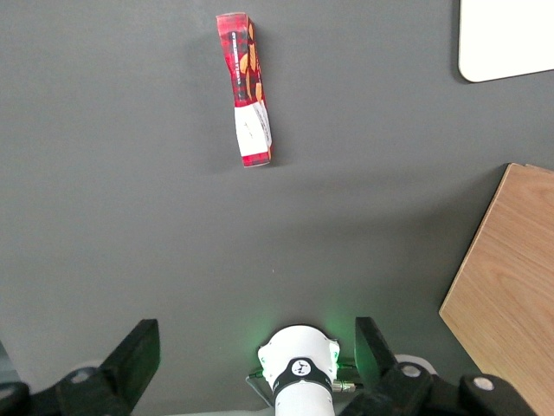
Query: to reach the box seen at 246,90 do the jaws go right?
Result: no
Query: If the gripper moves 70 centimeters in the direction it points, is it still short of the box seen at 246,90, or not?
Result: no
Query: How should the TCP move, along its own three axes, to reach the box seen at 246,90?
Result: left 3.3 centimeters, up 17.0 centimeters and forward 34.1 centimeters
